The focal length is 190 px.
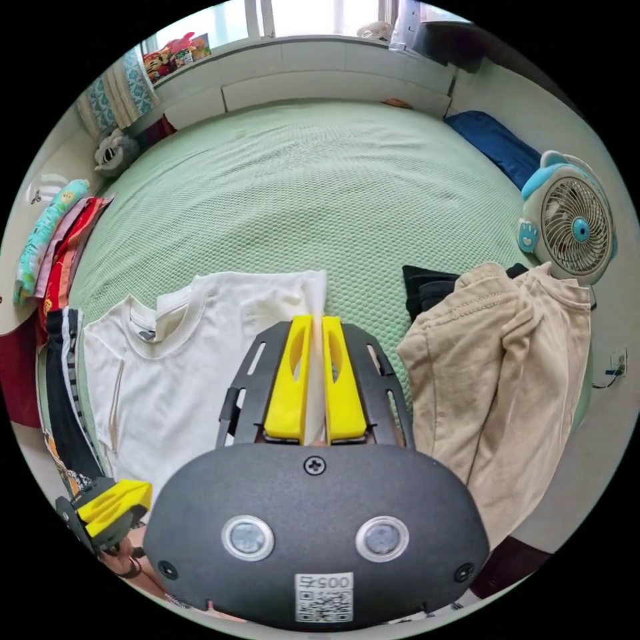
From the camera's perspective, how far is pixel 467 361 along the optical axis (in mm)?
103

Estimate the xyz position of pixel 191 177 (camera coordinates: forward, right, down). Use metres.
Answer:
(0.314, -0.332, -0.371)

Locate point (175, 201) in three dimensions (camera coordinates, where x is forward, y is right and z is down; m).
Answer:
(0.283, -0.329, -0.273)

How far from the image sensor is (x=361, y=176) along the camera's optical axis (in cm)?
28.0

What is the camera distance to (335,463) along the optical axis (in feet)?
0.148

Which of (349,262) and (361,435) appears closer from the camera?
(361,435)

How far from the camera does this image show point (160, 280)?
22.6 cm

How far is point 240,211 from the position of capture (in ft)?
0.841

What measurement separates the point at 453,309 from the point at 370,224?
0.606 feet

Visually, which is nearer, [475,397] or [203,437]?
[475,397]

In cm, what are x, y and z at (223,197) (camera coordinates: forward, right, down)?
(27.1, -18.5, -23.7)

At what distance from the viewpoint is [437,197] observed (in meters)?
0.268

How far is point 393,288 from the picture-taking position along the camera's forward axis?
0.212m

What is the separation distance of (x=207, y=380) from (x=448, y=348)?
242mm

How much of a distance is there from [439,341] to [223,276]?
24.8 cm

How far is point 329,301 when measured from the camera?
8.30 inches

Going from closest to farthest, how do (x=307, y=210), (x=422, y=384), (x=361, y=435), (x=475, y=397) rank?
1. (x=361, y=435)
2. (x=475, y=397)
3. (x=422, y=384)
4. (x=307, y=210)

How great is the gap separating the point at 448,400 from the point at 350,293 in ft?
0.490

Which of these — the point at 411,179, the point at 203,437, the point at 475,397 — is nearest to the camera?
the point at 475,397

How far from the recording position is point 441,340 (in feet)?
0.381

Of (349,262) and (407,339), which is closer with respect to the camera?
(407,339)

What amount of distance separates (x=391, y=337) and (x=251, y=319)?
159 mm

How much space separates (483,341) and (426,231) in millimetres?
212
